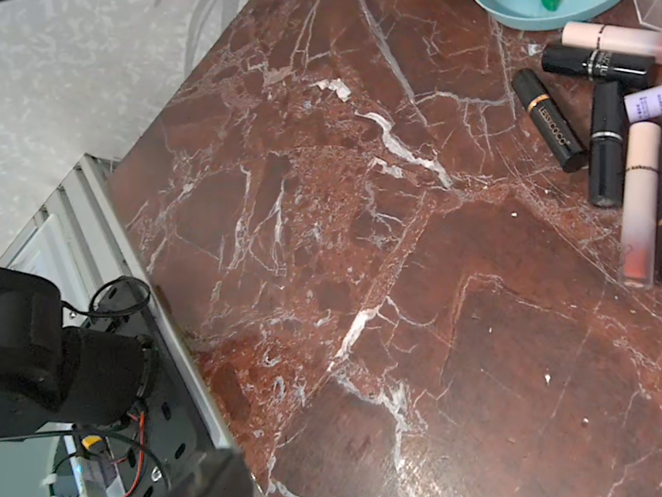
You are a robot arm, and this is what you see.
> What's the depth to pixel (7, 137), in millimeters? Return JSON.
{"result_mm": 679}
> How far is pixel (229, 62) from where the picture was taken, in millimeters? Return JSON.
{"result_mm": 602}
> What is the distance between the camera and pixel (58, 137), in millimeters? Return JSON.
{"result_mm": 700}
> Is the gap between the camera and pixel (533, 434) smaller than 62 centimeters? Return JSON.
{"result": true}
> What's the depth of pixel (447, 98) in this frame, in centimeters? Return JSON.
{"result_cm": 39.3}
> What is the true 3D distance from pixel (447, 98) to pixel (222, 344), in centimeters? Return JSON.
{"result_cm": 25.5}
